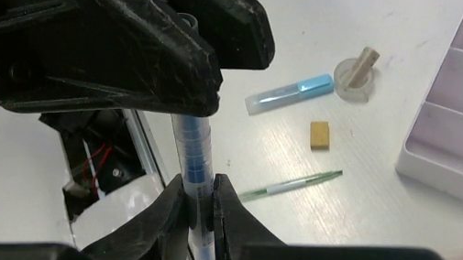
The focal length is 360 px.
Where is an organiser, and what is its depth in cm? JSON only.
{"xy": [456, 134], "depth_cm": 36.1}
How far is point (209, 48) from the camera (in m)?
0.068
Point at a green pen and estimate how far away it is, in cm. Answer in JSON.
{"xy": [291, 185], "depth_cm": 44.2}
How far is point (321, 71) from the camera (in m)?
0.490
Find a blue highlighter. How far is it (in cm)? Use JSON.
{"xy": [291, 92], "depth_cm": 47.9}
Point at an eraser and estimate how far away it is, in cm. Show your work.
Position in the image: (319, 134)
Edges: (319, 121), (319, 149)
Size in the image = 149 - 121 = 28 px
True size: about 3.6 cm
Distance from the camera = focal length * true size / size in the image = 360 * 3.6 / 28 = 46.3 cm
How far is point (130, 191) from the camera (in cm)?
49.8
